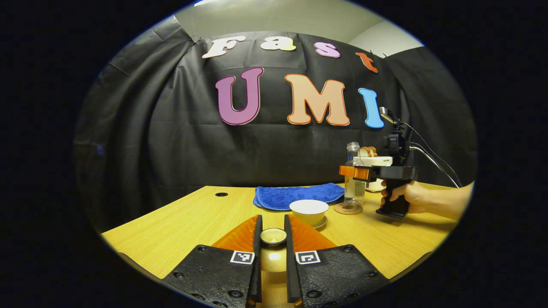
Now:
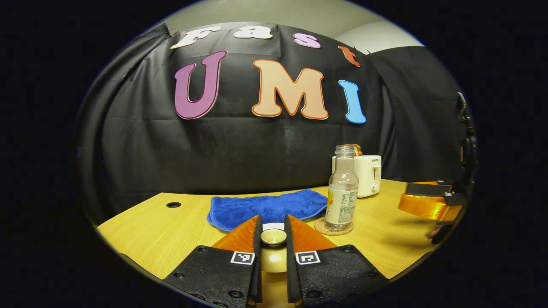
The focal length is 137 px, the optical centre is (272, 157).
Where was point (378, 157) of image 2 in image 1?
[390, 158]
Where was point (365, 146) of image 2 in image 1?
[382, 149]
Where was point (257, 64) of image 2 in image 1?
[288, 79]
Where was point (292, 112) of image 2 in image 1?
[319, 120]
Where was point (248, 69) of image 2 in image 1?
[280, 82]
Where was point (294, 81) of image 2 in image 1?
[320, 93]
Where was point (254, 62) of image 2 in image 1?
[285, 77]
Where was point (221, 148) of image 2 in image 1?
[262, 149]
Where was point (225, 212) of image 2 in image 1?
[269, 197]
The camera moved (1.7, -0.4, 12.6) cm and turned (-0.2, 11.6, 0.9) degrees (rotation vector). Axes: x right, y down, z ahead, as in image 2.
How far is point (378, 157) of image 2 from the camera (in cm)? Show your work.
Match in image 1: (390, 158)
Lens distortion: too large to triangulate
Depth ~ 36.4 cm
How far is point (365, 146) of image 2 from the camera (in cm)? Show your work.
Match in image 1: (382, 149)
Lens distortion: too large to triangulate
Depth ~ 61.2 cm
